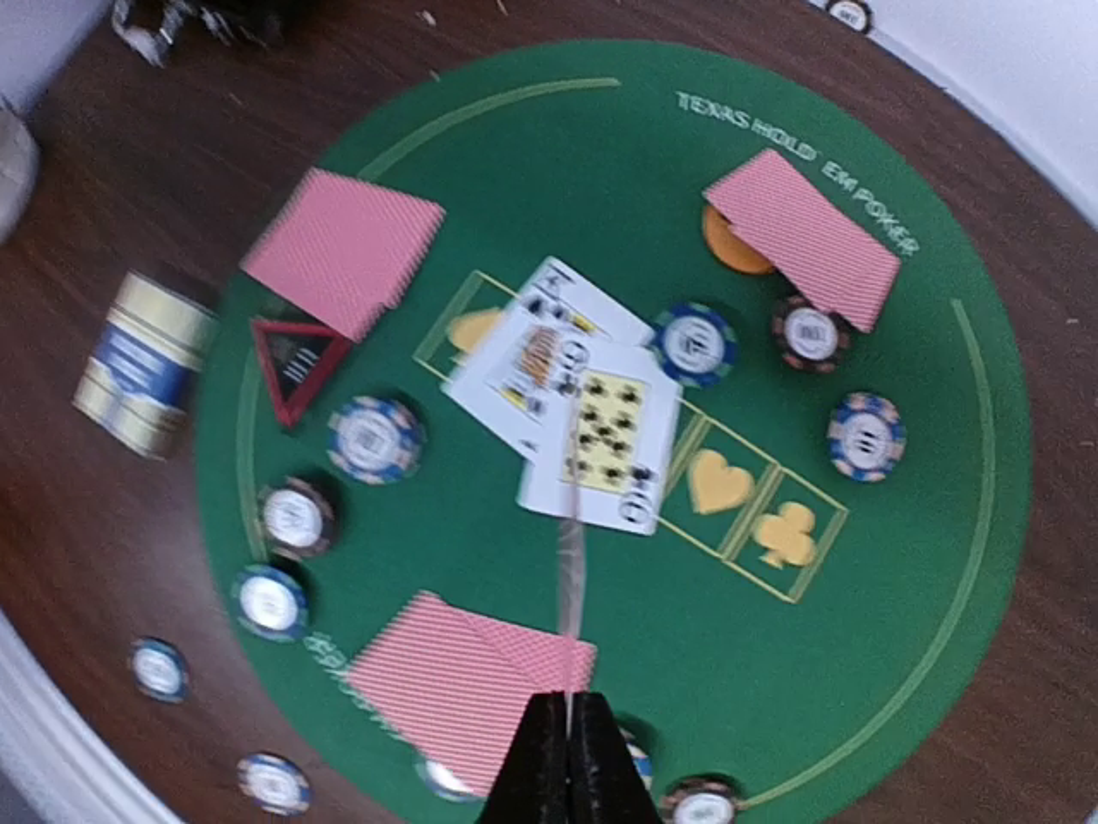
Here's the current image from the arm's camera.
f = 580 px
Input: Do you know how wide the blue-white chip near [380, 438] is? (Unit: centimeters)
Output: about 4.5 centimeters
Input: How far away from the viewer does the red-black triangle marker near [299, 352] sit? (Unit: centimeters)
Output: about 28.0 centimeters
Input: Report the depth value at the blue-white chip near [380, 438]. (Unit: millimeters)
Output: about 270 millimeters
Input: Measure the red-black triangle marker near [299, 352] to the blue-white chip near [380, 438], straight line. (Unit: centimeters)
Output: about 6.5 centimeters
